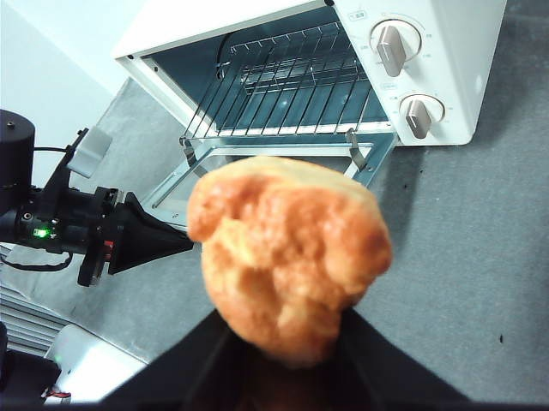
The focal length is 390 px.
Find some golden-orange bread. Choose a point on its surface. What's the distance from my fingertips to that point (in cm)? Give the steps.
Where the fingertips would meet: at (284, 296), depth ≈ 12.3 cm
Golden-orange bread: at (287, 258), depth ≈ 8.2 cm
Ahead = object depth - fingertip depth = 8.2 - 12.3 = -4.1 cm
Right of the fingertips ≈ 0.0 cm
Down from the fingertips ≈ -1.8 cm
Distance = √(ahead² + right² + down²) = √((-4.1)² + 0.0² + (-1.8)²) = 4.5 cm
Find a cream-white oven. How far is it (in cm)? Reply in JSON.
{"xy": [467, 77], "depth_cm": 31.2}
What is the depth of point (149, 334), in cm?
47.5
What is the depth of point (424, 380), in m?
0.071
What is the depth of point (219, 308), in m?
0.085
